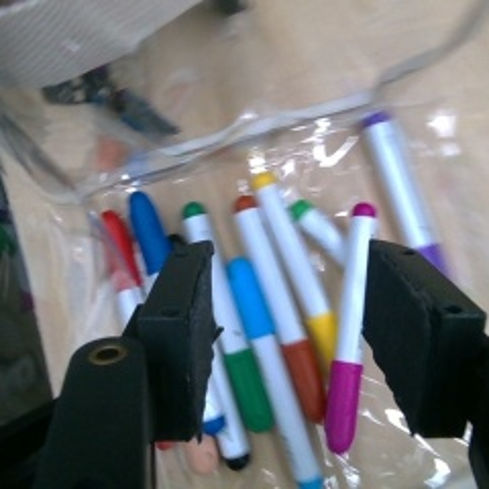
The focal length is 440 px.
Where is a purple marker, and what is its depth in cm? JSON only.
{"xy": [347, 365], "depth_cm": 23.6}
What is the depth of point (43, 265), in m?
0.256
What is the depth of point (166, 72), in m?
0.283
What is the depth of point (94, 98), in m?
0.229
